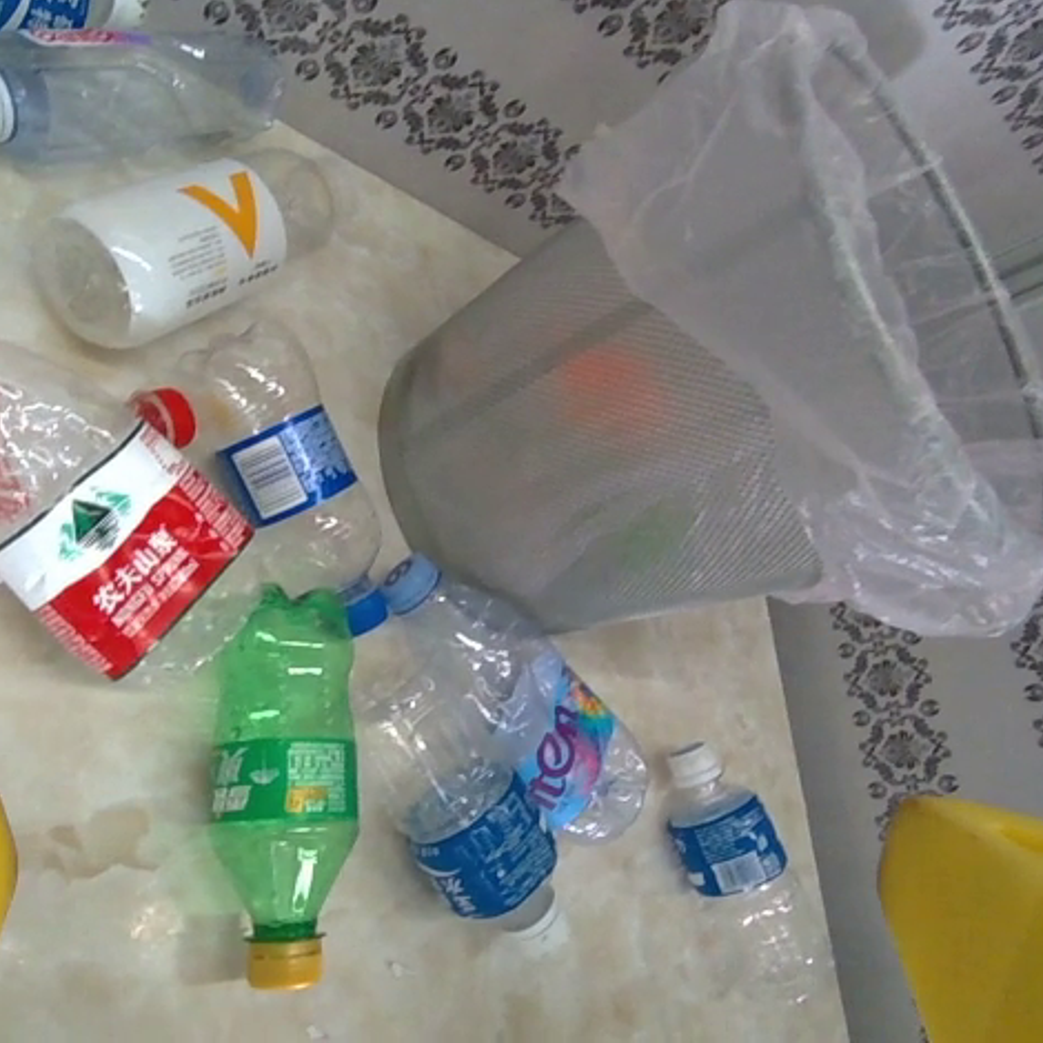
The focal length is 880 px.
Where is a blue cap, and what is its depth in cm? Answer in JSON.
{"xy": [407, 586], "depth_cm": 45.0}
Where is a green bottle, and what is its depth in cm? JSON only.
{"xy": [285, 742], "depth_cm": 35.0}
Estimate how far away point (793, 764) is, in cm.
72.9
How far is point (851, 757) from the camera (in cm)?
74.4
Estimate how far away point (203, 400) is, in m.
0.40
